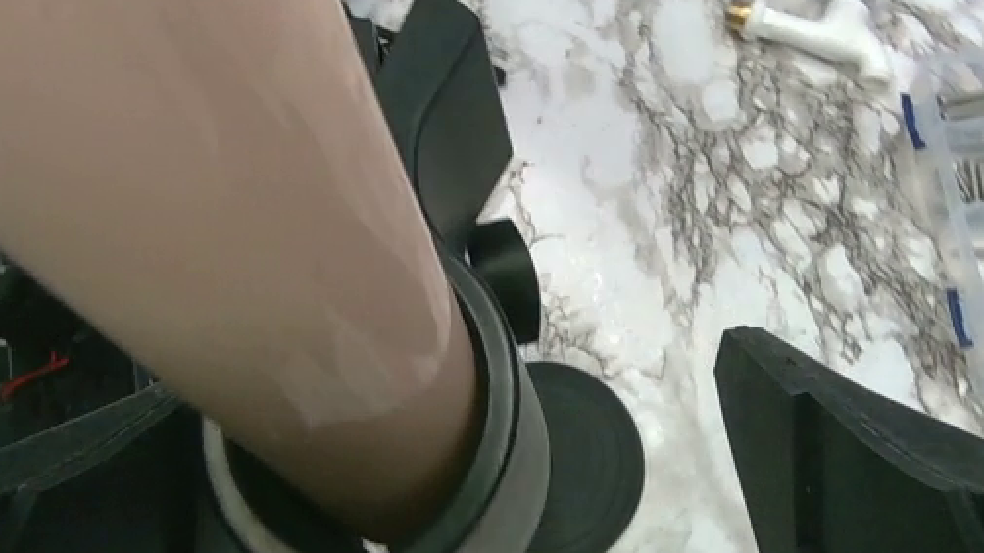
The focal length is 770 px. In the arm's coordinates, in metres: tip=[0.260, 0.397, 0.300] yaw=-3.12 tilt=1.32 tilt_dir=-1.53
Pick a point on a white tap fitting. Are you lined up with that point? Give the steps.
White tap fitting: at (841, 36)
Going straight down, the gripper lands at: (573, 511)
Gap right in the picture ≈ 0.177 m
Gap up in the picture ≈ 0.273 m
Picture right, in the arm's axes = (cos(yaw), sin(yaw)) = (cos(-3.12), sin(-3.12)) = (-1.000, -0.022)
Picture up, in the arm's axes = (-sin(yaw), cos(yaw)) = (0.022, -1.000)
Move = gap right × picture right + gap up × picture up = 0.177 × (-1.000, -0.022) + 0.273 × (0.022, -1.000) = (-0.171, -0.277) m
Goal = tip + move = (0.260, 0.397) + (-0.171, -0.277) = (0.089, 0.120) m
Length of the move = √((-0.171)² + (-0.277)²) = 0.326 m
Lined up (within 0.02 m)? 0.326 ≥ 0.02, so no
